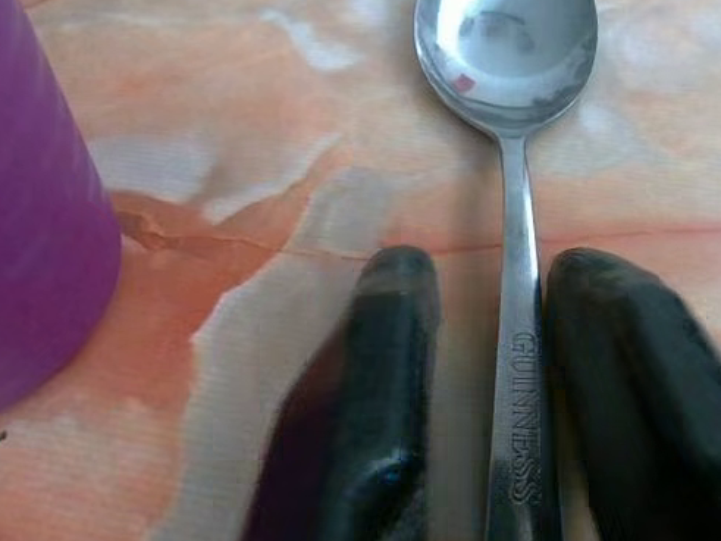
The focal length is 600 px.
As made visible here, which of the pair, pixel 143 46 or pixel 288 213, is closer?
pixel 288 213

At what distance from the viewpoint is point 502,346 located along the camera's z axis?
9.3cm

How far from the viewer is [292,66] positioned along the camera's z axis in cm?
14.7

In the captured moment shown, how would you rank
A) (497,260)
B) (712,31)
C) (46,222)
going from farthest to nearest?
(712,31)
(497,260)
(46,222)

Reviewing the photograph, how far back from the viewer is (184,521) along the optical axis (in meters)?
0.090

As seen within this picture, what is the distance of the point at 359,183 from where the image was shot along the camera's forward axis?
12.7 centimetres

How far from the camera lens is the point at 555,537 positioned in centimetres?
7.5

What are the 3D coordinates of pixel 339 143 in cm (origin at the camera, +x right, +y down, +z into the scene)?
(-0.4, -2.7, 12.9)

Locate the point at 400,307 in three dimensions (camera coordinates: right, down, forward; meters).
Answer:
(0.005, 0.005, 0.077)

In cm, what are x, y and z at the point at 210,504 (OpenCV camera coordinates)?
(-2.3, 3.6, 9.1)

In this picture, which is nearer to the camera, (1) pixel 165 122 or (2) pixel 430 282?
(2) pixel 430 282

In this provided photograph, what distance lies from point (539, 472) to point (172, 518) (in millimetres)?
55

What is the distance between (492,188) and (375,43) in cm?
5.1

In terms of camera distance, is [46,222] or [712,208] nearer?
[46,222]

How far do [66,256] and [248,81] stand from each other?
0.070 metres

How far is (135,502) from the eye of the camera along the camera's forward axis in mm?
89

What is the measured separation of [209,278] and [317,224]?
0.078 ft

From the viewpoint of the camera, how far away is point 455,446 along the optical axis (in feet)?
0.304

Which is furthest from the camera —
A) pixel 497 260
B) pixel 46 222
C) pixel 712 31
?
pixel 712 31

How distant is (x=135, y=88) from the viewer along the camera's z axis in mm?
148

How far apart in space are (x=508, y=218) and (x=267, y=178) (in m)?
0.050

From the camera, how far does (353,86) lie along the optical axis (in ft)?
0.460

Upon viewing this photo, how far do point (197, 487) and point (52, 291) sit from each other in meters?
0.037
